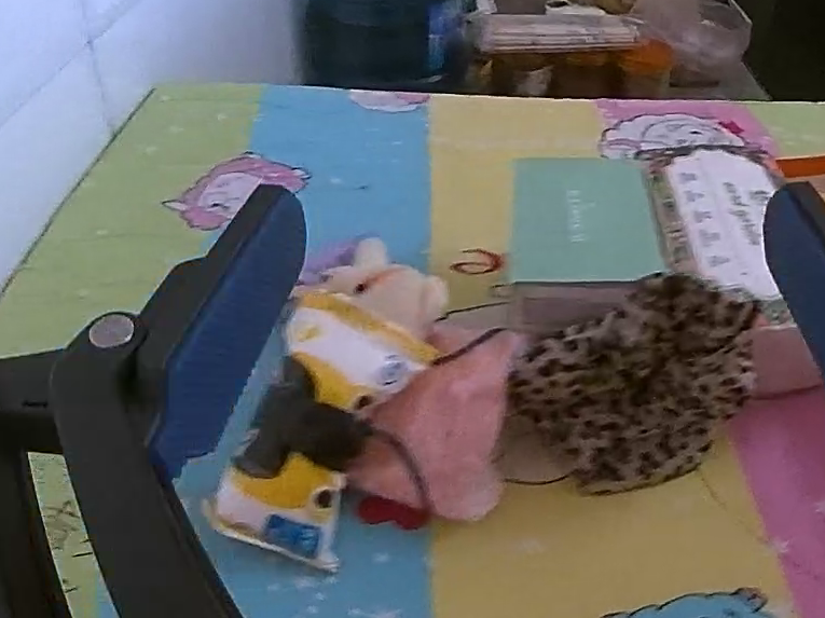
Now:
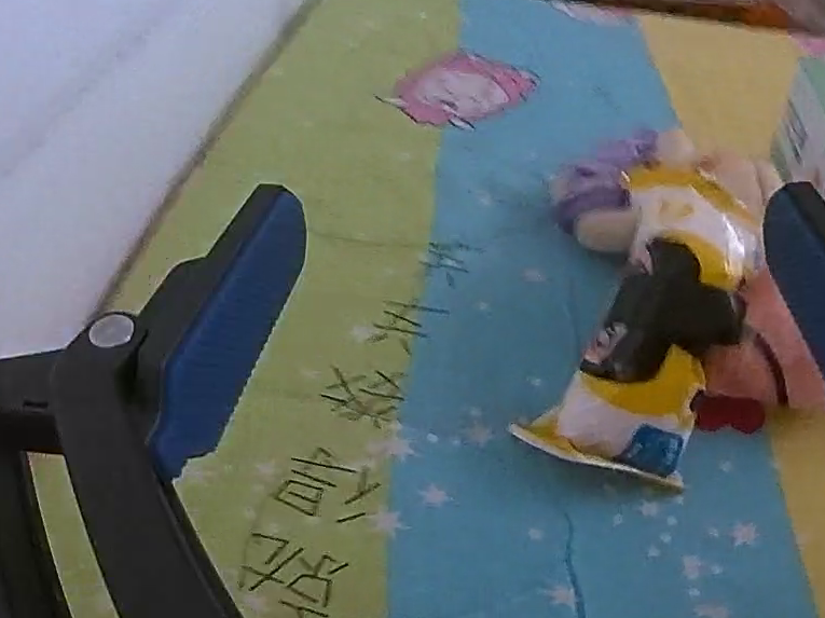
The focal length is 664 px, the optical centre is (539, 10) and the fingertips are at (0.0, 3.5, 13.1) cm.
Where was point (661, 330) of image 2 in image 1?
[281, 437]
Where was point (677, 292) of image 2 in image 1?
[296, 406]
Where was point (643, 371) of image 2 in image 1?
[267, 469]
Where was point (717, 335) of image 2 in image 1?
[329, 447]
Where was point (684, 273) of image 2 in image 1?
[302, 389]
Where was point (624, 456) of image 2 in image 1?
[267, 537]
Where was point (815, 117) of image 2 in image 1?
[511, 225]
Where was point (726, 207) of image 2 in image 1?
[365, 326]
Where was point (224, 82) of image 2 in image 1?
[44, 196]
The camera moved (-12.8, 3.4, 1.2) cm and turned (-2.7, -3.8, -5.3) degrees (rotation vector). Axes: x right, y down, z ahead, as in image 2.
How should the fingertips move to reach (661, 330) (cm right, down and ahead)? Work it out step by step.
Same point in image 1: (281, 437)
Lens distortion: too large to triangulate
Depth ≈ 18.2 cm
Right of the camera ≈ 3.7 cm
Down from the camera ≈ 9.7 cm
Offset = (right, down, depth) - fingertips = (3.7, 9.7, 18.2) - (0.0, 3.5, 13.1) = (3.7, 6.2, 5.1) cm
Between the fingers? no
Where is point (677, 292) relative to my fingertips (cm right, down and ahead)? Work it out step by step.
Same point in image 1: (296, 406)
Lens distortion: too large to triangulate
Depth ≈ 18.8 cm
Right of the camera ≈ 4.3 cm
Down from the camera ≈ 8.7 cm
Offset = (right, down, depth) - fingertips = (4.3, 8.7, 18.8) - (0.0, 3.5, 13.1) = (4.3, 5.2, 5.7) cm
Between the fingers? no
